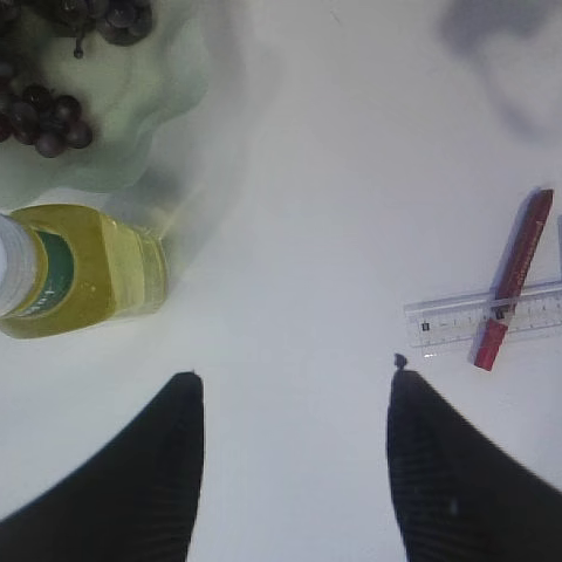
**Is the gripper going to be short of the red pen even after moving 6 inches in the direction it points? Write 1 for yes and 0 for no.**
1

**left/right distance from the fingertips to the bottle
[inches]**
left by 3.8 inches

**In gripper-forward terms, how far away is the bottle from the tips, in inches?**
4.2 inches

